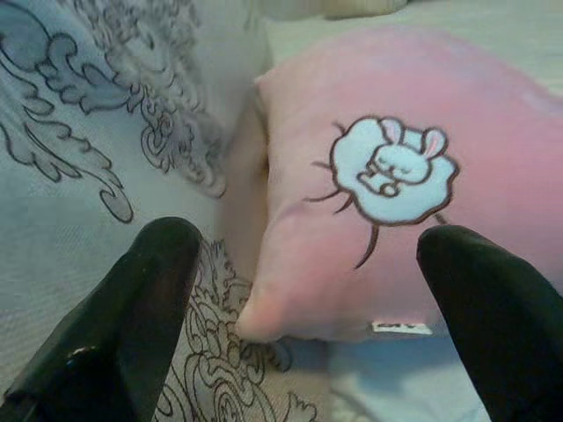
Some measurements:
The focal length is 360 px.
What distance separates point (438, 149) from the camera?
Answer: 214 mm
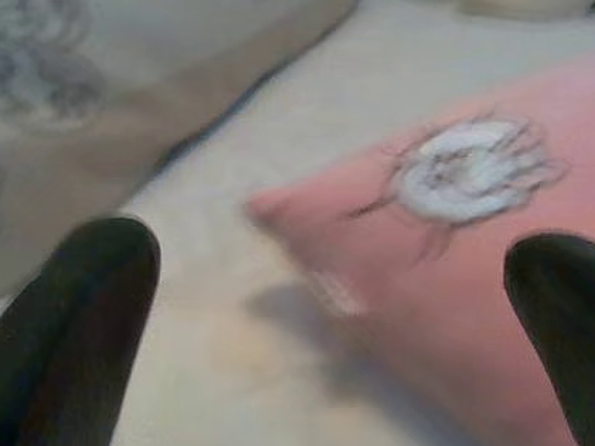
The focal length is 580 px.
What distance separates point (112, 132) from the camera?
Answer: 522 mm
